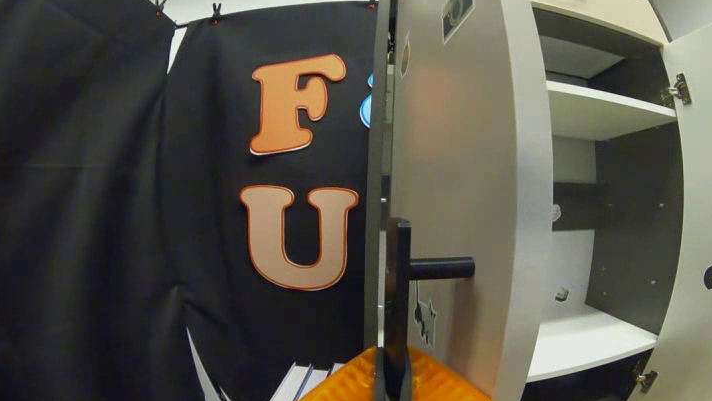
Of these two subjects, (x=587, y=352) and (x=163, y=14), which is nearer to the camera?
(x=587, y=352)

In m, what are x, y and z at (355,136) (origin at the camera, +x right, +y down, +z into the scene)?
(-0.003, -0.187, 0.810)

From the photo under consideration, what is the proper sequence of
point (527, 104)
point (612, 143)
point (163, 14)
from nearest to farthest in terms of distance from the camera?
point (527, 104) < point (612, 143) < point (163, 14)

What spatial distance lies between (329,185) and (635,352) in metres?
0.80

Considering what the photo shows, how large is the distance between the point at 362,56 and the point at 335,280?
0.70m

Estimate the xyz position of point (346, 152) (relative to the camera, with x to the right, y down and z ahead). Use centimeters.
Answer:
(-2.6, -13.9, 81.2)

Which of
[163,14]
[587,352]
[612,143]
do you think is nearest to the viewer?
[587,352]

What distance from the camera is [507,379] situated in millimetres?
95

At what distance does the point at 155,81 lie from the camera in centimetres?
75.6

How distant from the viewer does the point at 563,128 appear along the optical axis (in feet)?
1.69

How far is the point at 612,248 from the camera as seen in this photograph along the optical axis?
1.741 feet

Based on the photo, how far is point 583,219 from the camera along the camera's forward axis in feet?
1.97

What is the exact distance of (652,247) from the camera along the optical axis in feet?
1.31

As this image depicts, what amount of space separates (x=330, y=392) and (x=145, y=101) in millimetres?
942

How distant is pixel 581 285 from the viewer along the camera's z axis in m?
0.61

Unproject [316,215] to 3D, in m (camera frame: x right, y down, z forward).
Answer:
(-0.102, 0.044, 0.818)

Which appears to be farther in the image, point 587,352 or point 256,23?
point 256,23

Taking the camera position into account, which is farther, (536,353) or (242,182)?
(242,182)

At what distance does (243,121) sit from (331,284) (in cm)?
55.8

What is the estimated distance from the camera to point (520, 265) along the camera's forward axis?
0.319 feet

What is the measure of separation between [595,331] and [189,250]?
1.03 metres

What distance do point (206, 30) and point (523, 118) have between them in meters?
1.13

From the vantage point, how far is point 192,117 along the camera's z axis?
84.3 centimetres
